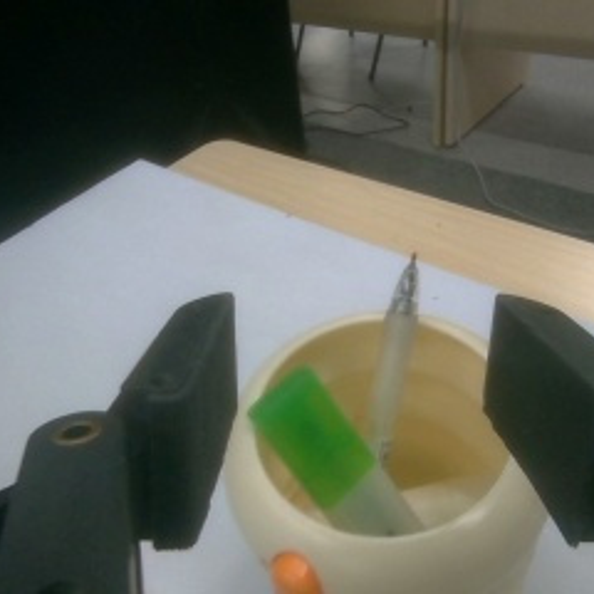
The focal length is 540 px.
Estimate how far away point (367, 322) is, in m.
0.19
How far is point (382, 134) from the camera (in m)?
1.89
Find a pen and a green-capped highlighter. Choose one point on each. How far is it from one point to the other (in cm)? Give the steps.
Pen: at (399, 320), depth: about 18.0 cm
Green-capped highlighter: at (305, 426), depth: about 16.5 cm
Offset in the image plane: about 4.5 cm
Depth offset = 18.0 - 16.5 = 1.5 cm
Total distance = sqrt(offset in the image plane^2 + depth offset^2) = sqrt(4.5^2 + 1.5^2) = 4.7 cm
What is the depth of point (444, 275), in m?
0.35
